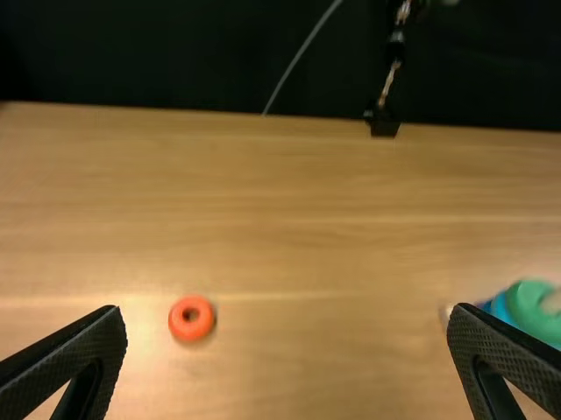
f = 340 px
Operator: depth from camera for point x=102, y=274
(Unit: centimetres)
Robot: 36.7 centimetres
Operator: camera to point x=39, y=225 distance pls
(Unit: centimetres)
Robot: 39.9 centimetres
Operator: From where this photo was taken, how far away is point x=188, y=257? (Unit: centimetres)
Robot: 39.5 centimetres
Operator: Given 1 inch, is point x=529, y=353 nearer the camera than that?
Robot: No
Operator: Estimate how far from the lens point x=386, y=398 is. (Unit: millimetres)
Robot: 319 millimetres
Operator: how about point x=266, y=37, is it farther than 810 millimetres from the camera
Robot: No
